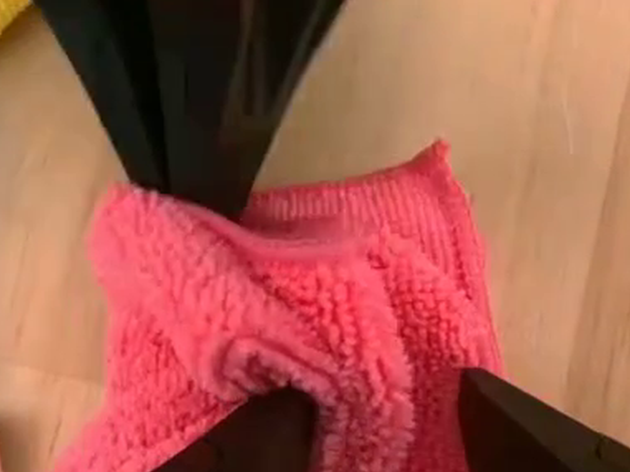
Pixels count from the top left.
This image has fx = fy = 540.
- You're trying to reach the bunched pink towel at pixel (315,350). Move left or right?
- left
